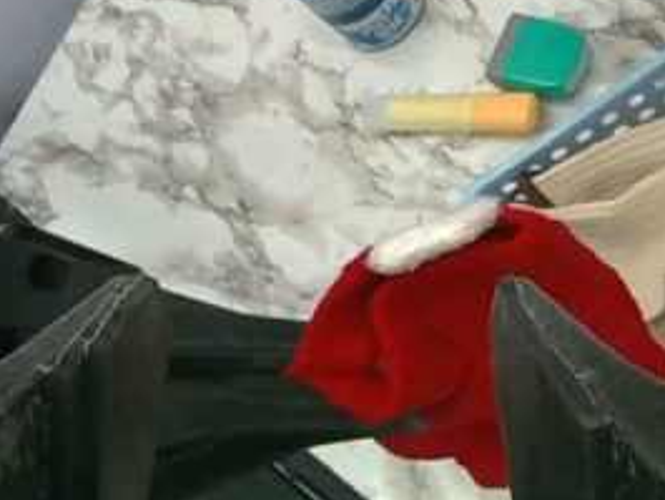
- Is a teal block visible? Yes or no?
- yes
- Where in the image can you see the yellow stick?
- (468, 111)
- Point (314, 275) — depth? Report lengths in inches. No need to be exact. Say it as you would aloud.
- twenty-five inches
